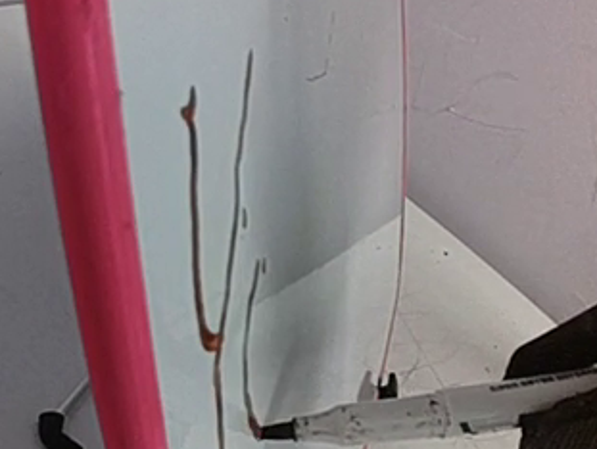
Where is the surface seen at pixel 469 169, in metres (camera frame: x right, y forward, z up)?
(0.207, 0.773, 0.065)

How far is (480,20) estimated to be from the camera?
709mm

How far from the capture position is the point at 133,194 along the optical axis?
0.226 feet

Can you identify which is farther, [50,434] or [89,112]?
[50,434]

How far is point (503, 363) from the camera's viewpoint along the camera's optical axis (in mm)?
588

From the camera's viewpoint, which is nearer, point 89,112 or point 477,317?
point 89,112

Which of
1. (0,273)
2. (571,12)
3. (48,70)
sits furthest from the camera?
(571,12)

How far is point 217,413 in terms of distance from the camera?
0.332ft

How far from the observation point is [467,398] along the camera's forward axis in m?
0.127

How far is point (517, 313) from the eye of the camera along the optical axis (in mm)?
694

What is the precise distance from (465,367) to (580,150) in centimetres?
33.5

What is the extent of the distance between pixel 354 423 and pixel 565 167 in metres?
0.688

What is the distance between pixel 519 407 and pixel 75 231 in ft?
0.335

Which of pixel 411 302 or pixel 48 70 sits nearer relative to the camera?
pixel 48 70

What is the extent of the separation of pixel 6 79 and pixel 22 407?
305 mm

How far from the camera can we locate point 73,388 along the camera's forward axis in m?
0.298

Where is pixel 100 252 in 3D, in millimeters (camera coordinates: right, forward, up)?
(-19, 60, -3)

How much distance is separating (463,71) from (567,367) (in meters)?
0.648

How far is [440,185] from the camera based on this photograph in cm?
78.9

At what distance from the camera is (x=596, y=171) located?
2.383 feet

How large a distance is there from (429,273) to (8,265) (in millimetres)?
421

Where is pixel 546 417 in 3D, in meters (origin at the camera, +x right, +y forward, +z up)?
(0.052, 0.125, -0.039)

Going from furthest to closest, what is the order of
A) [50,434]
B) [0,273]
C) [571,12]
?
[571,12] → [0,273] → [50,434]
